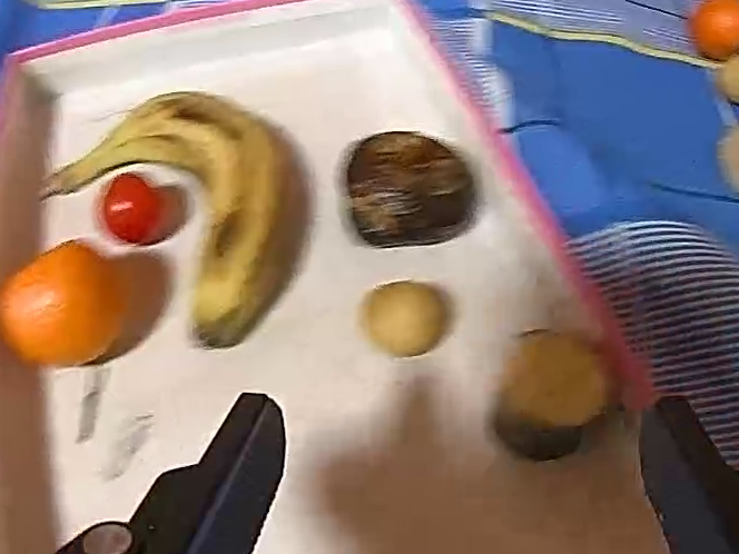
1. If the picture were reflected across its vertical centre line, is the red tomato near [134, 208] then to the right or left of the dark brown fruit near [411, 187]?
right
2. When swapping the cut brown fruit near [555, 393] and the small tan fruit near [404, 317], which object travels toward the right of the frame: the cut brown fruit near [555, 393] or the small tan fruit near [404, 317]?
the small tan fruit
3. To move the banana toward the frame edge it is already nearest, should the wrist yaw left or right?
right
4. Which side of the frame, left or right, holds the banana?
left
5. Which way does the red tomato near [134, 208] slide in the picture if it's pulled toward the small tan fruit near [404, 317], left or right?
right
